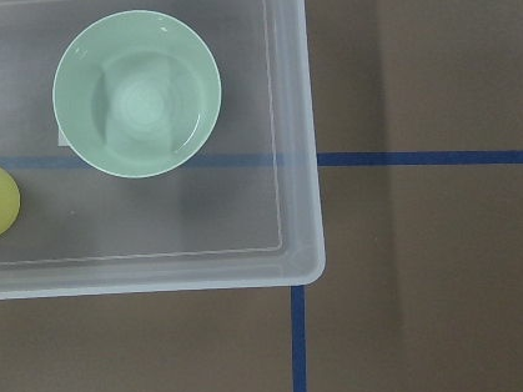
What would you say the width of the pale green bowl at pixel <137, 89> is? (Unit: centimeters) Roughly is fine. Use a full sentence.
The breadth of the pale green bowl at pixel <137, 89> is about 12cm.
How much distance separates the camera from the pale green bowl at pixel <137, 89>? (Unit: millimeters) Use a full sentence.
Seen from the camera, the pale green bowl at pixel <137, 89> lies at a depth of 454mm.
